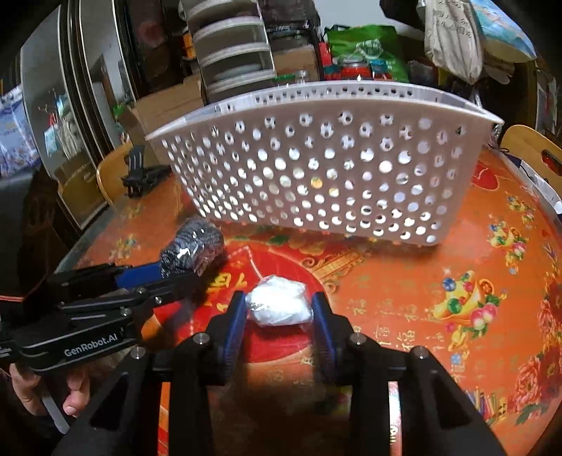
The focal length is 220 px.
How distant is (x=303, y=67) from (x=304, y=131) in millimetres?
969

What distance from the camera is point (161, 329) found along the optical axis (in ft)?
0.52

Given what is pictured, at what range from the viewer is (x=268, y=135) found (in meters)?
0.13

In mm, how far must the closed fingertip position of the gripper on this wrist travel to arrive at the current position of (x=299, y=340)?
34

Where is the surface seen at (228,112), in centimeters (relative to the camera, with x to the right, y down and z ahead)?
(-3.3, -8.4, 12.1)

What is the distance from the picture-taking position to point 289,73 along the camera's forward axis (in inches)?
30.72

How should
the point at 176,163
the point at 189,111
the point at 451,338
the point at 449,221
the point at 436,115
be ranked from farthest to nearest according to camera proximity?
the point at 189,111
the point at 176,163
the point at 449,221
the point at 451,338
the point at 436,115

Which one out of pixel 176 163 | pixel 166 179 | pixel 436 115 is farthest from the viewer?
pixel 166 179

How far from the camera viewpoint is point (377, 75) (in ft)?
2.35

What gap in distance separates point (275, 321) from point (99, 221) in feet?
1.66

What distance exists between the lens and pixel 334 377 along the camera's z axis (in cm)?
6.5

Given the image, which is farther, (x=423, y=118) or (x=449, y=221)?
(x=449, y=221)

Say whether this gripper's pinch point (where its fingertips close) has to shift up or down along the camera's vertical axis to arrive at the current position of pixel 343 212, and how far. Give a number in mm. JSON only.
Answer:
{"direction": "up", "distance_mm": 58}

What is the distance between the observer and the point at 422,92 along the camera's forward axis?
185mm

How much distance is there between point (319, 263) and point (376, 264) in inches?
1.89

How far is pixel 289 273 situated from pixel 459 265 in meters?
0.15

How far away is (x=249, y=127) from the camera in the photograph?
12.6cm

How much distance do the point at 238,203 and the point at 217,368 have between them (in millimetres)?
152

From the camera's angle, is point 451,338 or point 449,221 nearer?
point 451,338

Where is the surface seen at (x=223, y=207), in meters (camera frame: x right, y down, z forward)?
(-0.055, -0.033, 0.210)

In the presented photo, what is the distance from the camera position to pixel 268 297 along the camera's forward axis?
0.378 feet

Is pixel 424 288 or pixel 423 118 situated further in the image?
pixel 424 288

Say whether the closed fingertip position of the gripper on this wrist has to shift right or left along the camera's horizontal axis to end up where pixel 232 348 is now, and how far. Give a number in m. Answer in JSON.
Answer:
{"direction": "left", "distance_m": 0.021}

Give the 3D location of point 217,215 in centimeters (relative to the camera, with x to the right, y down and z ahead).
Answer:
(-6.6, -2.7, 22.7)

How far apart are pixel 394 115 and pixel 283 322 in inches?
5.02

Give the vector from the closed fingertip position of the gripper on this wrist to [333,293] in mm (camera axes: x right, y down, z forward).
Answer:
(40, 3, 26)

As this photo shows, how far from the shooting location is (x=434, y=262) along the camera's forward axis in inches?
5.89
